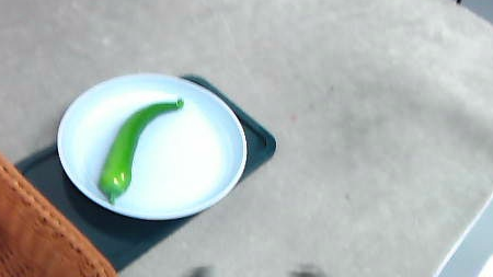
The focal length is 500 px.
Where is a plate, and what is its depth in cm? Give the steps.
Pixel: (191, 152)
Opposite edges: (58, 137), (246, 156)
Size in the image = sqrt((246 - 58)**2 + (156 - 137)**2) = 189 px
Real size ~ 20.6 cm
Depth = focal length * real size / size in the image = 500 * 20.6 / 189 = 54.5 cm
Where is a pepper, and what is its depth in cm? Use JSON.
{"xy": [115, 180], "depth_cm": 51.0}
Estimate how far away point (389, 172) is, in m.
0.629
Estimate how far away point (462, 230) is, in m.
0.595
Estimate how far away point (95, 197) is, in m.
0.503
